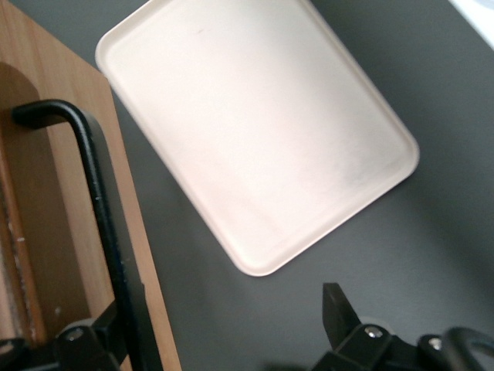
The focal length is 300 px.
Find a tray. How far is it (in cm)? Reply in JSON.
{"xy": [272, 129], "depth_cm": 38.4}
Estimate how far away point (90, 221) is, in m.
0.170
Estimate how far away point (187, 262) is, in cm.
38.7
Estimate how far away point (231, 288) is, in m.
0.383
